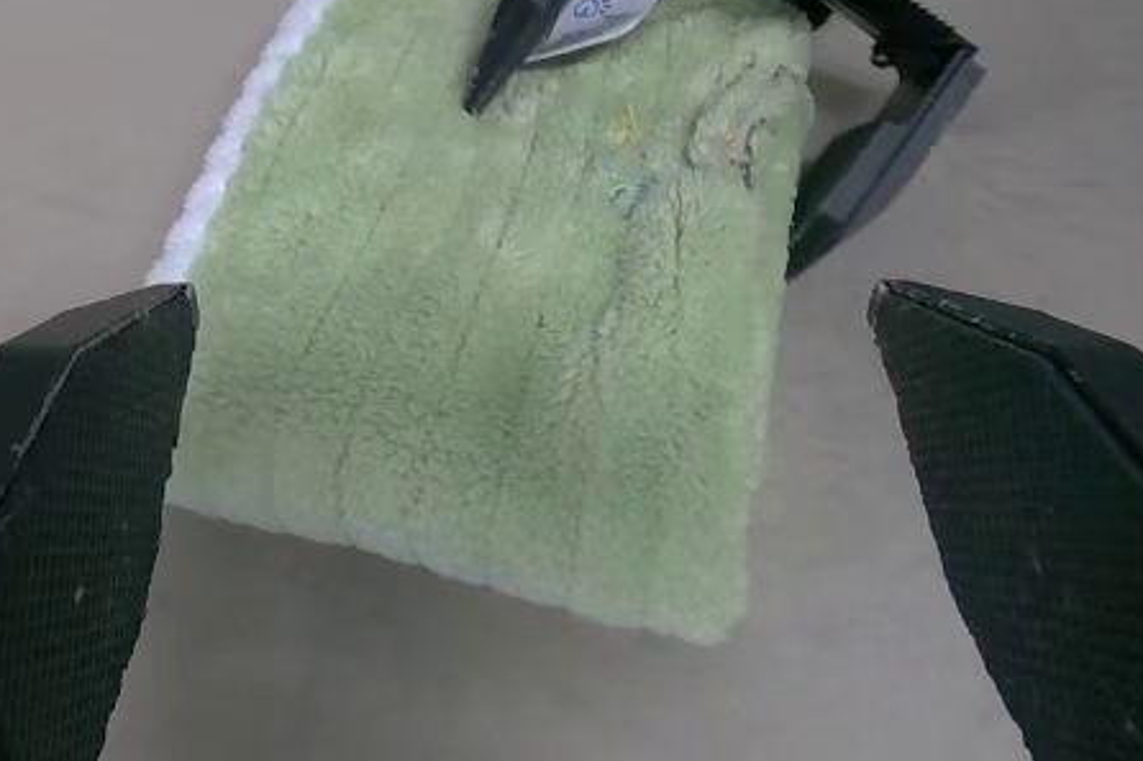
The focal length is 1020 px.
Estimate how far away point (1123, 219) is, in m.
0.21
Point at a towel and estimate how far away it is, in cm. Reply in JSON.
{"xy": [485, 357], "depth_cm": 17.4}
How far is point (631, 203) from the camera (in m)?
0.19
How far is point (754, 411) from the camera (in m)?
0.17
